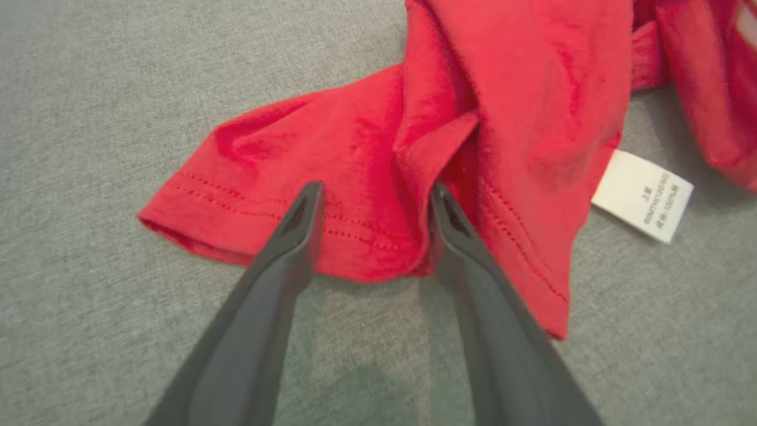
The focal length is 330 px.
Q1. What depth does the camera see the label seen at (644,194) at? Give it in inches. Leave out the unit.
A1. 5

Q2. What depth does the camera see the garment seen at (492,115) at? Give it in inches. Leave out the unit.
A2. 4

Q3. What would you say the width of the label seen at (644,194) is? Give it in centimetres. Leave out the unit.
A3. 3

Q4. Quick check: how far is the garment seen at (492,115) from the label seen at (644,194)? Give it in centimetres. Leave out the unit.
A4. 8

